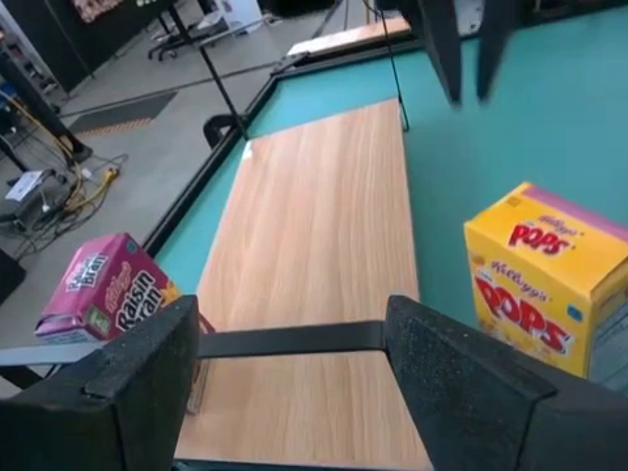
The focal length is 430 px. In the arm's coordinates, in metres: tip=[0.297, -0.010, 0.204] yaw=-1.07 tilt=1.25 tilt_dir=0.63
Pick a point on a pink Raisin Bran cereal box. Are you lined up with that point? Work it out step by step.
Pink Raisin Bran cereal box: at (115, 288)
Going straight down, the gripper lands: below the image
Error right in the image ~ -0.126 m
Error up in the image ~ 0.108 m
Image right, in the arm's axes = (cos(yaw), sin(yaw)) = (cos(-1.07), sin(-1.07)) = (0.480, -0.877)
Image up, in the arm's axes = (-sin(yaw), cos(yaw)) = (0.877, 0.480)
Move = error right * image right + error up * image up = -0.126 * (0.480, -0.877) + 0.108 * (0.877, 0.480) = (0.034, 0.162) m
Goal = tip + move = (0.297, -0.010) + (0.034, 0.162) = (0.331, 0.152) m
Distance to move = sqrt(0.034**2 + 0.162**2) = 0.166 m
Lined up (within 0.02 m)? 0.166 >= 0.02, so no
